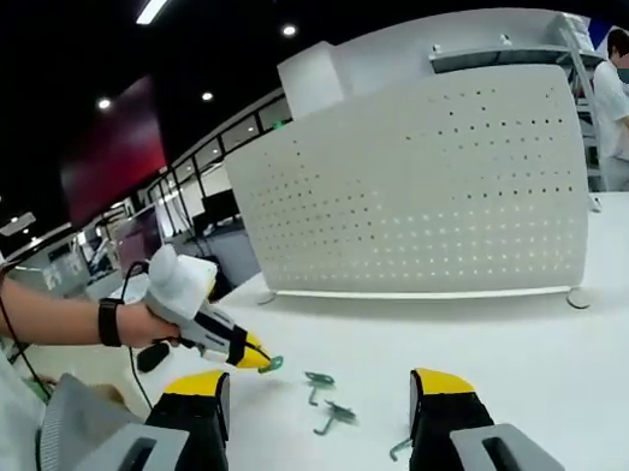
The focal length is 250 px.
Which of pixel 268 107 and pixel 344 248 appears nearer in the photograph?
pixel 344 248

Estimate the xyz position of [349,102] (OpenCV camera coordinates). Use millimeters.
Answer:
(57, -224, 383)

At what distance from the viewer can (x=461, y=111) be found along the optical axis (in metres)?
0.296

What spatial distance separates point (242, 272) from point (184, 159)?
3976 mm

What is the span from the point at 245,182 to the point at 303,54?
277.4cm

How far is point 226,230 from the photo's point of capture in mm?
2613

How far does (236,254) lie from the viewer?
2.454 m

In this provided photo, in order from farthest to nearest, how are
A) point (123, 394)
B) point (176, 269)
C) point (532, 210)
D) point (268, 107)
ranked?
point (268, 107), point (123, 394), point (532, 210), point (176, 269)

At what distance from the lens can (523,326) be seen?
10.24 inches

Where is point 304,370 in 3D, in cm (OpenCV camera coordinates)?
(-1.5, 20.3, 34.4)

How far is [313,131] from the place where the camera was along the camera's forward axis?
437mm

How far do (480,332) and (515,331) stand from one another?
57 millimetres

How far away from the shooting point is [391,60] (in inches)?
88.96

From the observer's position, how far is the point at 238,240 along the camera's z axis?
2.394m

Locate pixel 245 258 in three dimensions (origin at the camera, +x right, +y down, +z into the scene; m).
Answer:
(-0.675, 0.226, 2.435)

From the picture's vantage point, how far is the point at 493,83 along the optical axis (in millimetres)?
251

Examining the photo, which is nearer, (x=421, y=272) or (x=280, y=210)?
(x=421, y=272)

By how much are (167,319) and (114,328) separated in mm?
73

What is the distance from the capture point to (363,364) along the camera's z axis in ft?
1.053

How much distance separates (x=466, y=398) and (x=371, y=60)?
315.7 cm

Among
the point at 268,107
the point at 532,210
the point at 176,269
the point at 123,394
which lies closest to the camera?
the point at 176,269

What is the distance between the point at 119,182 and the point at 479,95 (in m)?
0.940

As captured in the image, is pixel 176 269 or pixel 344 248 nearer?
pixel 176 269
